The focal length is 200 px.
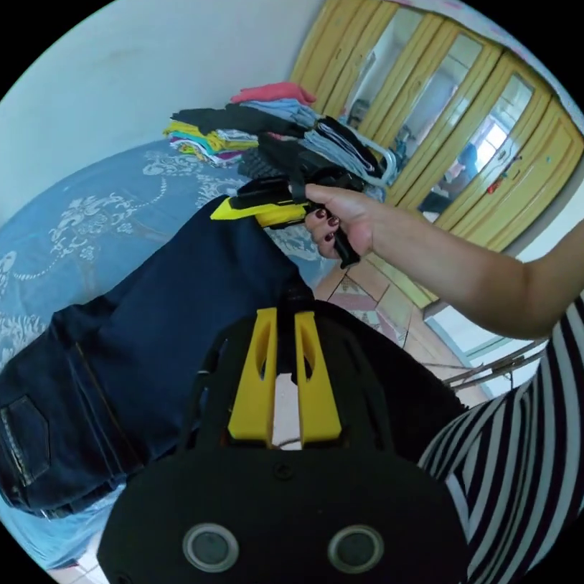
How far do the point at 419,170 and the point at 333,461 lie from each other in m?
2.191

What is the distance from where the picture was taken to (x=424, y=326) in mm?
2174

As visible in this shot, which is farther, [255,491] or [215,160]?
[215,160]

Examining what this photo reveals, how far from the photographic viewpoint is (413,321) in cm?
213.2

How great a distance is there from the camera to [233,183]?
866 millimetres

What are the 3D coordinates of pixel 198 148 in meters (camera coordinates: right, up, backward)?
(-0.493, 0.806, -0.887)

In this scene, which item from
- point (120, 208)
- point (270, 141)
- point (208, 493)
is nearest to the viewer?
point (208, 493)

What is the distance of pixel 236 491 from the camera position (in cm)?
3.5

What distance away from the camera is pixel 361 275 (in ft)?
6.942

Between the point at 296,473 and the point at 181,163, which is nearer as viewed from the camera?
the point at 296,473

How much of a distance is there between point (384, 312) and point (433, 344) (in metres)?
0.876

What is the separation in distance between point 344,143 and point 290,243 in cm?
89.1

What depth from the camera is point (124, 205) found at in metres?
0.602

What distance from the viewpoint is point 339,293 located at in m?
1.880

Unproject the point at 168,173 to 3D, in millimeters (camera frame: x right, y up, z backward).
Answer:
(-592, 602, -794)

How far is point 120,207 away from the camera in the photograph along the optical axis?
0.591 metres

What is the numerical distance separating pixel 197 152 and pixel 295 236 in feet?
2.631

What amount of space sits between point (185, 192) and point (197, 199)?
8.0 centimetres

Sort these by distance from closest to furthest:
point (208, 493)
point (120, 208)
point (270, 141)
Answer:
point (208, 493) → point (120, 208) → point (270, 141)

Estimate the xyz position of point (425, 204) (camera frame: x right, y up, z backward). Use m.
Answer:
(1.296, 0.881, -1.646)

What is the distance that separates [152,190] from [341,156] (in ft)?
3.405

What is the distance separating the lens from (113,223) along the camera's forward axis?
53.9 centimetres
